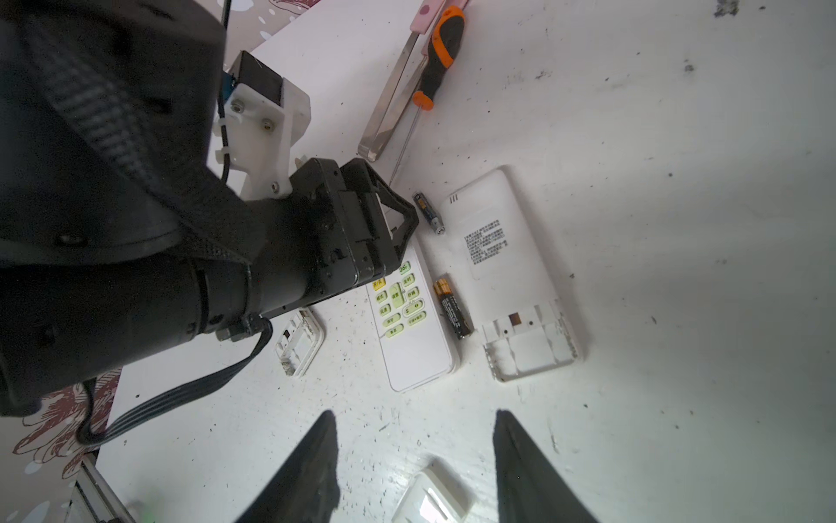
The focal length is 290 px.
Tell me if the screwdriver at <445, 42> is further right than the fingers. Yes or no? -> yes
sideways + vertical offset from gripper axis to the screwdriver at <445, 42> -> It's 0.028 m to the right and 0.128 m up in the gripper's frame.
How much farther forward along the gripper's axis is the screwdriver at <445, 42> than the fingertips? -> Something like 0.239 m.
